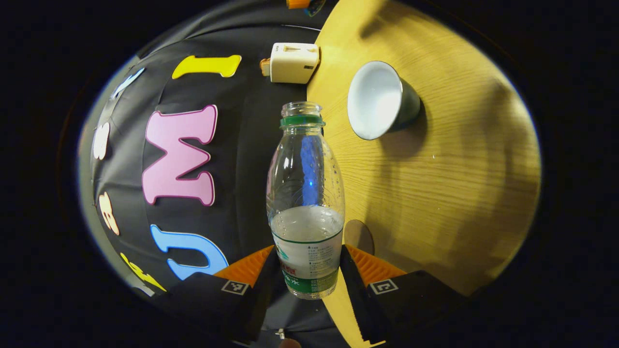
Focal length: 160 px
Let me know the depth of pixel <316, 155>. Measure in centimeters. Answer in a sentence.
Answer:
The distance between the camera and pixel <316, 155> comes out to 9.7 centimetres.
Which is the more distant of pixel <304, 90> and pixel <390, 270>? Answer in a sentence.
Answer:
Looking at pixel <304, 90> and pixel <390, 270>, the one further back is pixel <304, 90>.
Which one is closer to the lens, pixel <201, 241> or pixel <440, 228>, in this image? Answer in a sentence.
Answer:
Between pixel <201, 241> and pixel <440, 228>, the one more in the foreground is pixel <440, 228>.
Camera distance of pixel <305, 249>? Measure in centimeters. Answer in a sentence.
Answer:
From the viewpoint of this photo, pixel <305, 249> is 9.4 centimetres away.
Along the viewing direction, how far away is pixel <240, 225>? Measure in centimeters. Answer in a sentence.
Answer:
The depth of pixel <240, 225> is 46.6 centimetres.
